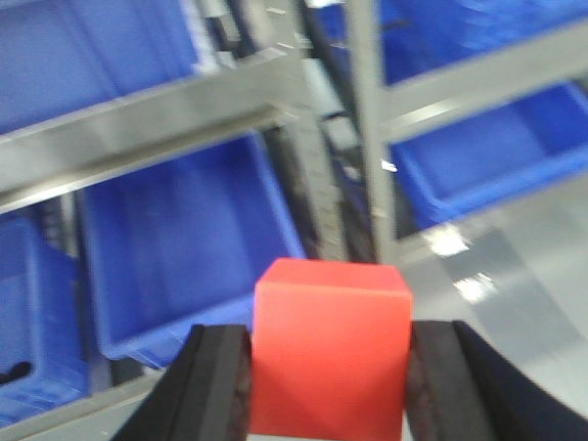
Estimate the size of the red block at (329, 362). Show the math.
Actual size ≈ 3.8 cm
Edge pixels: (324, 438), (336, 262)
Size in the image = √((336 - 324)² + (438 - 262)²) = 176 px
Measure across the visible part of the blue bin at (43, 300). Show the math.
Actual size ≈ 32.0 cm
Edge pixels: (43, 241), (43, 410)
Size in the image = 410 - 241 = 169 px
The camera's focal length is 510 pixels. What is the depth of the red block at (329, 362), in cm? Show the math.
Depth = focal length · actual size / size in the image = 510 · 3.8 / 176 = 11.0 cm
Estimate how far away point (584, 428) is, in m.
0.072
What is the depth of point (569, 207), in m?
1.406
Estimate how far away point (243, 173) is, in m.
1.083
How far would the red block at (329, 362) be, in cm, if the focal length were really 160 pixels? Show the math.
Depth = focal length · actual size / size in the image = 160 · 3.8 / 176 = 3.5 cm
